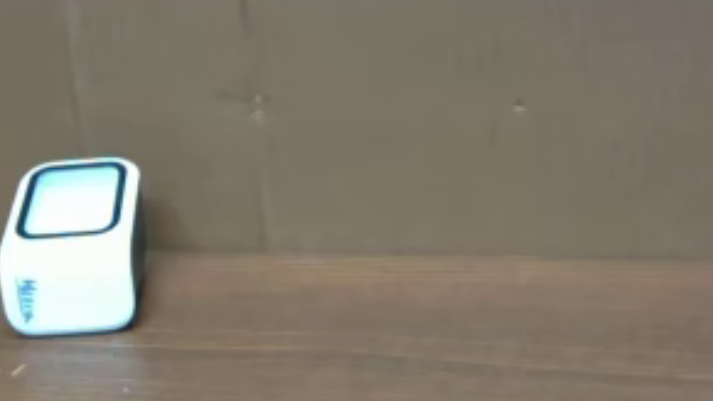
Input: The spot at pixel 121,281 vs the spot at pixel 367,55, which is nearer the lens?
Output: spot at pixel 121,281
Input: Compared with the spot at pixel 156,357, is the spot at pixel 451,40 farther from the camera? Return a boolean.
Output: true
Input: Find the distance between the spot at pixel 409,57 and the camera. Answer in cm. Just the number.
Output: 58.8
Input: Give me the range from the camera to the spot at pixel 87,198. Answer in cm. Just the number.
Output: 55.6
